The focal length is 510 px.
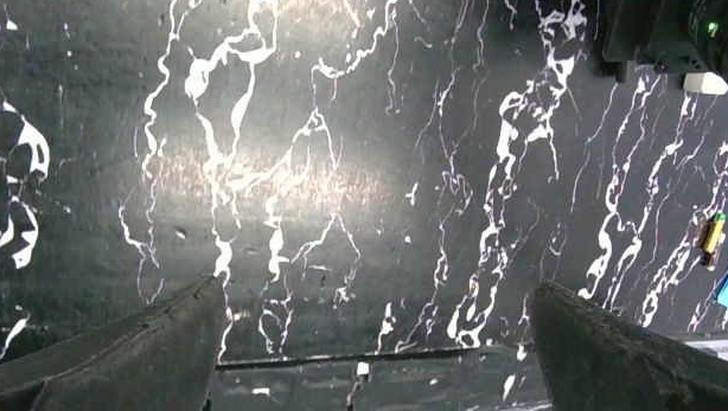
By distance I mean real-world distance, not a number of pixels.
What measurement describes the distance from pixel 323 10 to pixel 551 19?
172 mm

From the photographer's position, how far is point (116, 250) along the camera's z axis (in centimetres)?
29.8

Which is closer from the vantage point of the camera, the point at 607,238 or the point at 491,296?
the point at 491,296

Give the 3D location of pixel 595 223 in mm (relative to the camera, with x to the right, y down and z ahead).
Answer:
(209, 16, 452)

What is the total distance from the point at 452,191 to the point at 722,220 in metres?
0.35

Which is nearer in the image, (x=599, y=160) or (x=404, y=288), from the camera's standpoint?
(x=404, y=288)

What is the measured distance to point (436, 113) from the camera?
13.88 inches

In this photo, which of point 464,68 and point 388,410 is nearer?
point 464,68

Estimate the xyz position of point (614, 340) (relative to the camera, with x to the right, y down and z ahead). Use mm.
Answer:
(48, 26, 95)

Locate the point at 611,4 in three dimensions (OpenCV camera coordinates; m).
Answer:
(0.168, -0.136, 0.344)

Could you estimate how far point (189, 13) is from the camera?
275mm

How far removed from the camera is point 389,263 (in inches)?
14.81

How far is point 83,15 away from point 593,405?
0.28 meters

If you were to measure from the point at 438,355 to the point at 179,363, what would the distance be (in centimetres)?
34.1

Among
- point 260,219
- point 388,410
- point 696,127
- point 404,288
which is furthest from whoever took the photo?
point 696,127

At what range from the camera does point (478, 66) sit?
13.92 inches

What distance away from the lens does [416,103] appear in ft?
1.13

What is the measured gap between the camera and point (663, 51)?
0.31 metres

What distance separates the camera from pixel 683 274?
1.754 feet

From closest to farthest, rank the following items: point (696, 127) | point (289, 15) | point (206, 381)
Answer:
point (206, 381)
point (289, 15)
point (696, 127)

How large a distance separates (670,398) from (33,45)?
11.52 inches

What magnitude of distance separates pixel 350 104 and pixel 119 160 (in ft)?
0.45

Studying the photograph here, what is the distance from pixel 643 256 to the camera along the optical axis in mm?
496
